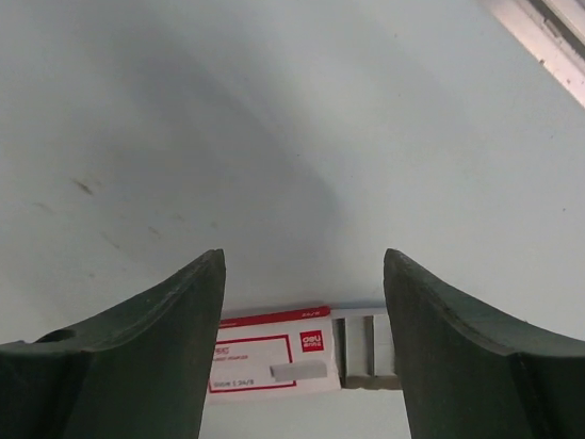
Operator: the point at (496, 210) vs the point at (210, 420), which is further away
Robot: point at (210, 420)
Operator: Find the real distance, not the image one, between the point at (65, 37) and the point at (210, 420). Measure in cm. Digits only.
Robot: 19.3
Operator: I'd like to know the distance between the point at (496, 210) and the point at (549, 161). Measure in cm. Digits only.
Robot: 3.0
